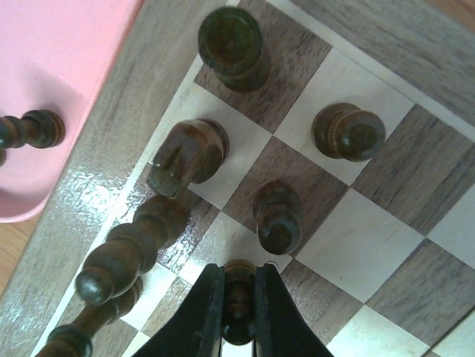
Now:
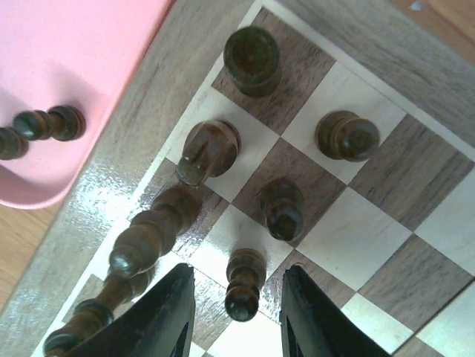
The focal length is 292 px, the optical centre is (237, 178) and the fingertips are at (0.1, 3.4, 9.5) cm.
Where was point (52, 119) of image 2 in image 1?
[25, 125]
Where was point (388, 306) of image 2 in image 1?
[400, 318]
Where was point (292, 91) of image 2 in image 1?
[284, 83]
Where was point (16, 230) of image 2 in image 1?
[0, 245]
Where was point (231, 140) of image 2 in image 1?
[212, 142]
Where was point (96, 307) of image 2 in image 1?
[70, 334]
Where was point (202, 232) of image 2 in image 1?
[192, 243]
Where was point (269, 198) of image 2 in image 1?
[261, 204]
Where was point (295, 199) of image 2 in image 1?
[291, 205]
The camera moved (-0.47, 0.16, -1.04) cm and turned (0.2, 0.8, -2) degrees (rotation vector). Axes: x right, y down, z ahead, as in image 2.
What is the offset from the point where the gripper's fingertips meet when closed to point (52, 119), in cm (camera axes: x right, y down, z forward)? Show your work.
Match in image 1: (25, 125)
Lens distortion: small
Without the rotation = (25, 125) rotated by (-0.2, -0.8, 2) degrees = (21, 118)
Shift in x = 21 - 52 = -31 px
Pixels from centre = 21 - 237 = -216 px
Depth = (focal length * move right - pixels from centre * move ahead) / shift = (292 * (-0.47) - (-216) * (-1.04)) / (-31) = (-137.24 - 224.64) / (-31) = -361.88 / (-31) = 11.7 cm
Right of the camera = (x - centre x) * depth / focal length = (52 - 237) * 11.7 / 292 = -7.4 cm
Down from the camera = (y - centre y) * depth / focal length = (119 - 178) * 11.7 / 292 = -2.4 cm
Offset = (right, down, depth) - fingertips = (-7.4, -2.4, 11.7) - (0.1, 3.4, 9.5) = (-7.5, -5.8, 2.2) cm
Between the fingers? no
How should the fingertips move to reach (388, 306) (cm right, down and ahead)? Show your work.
Match in image 1: (400, 318)
Lens distortion: small
Without the rotation = (400, 318) rotated by (-0.2, -0.8, 2) degrees = (390, 324)
Shift in y = 324 - 306 = 18 px
Pixels from centre = 324 - 178 = 146 px
Depth = (focal length * move down - pixels from centre * move ahead) / shift = (292 * 0.16 - 146 * (-1.04)) / 18 = (46.72 - (-151.84)) / 18 = 198.56 / 18 = 11.0 cm
Right of the camera = (x - centre x) * depth / focal length = (388 - 237) * 11.0 / 292 = 5.7 cm
Down from the camera = (y - centre y) * depth / focal length = (306 - 178) * 11.0 / 292 = 4.8 cm
Offset = (right, down, depth) - fingertips = (5.7, 4.8, 11.0) - (0.1, 3.4, 9.5) = (5.6, 1.4, 1.5) cm
Between the fingers? no
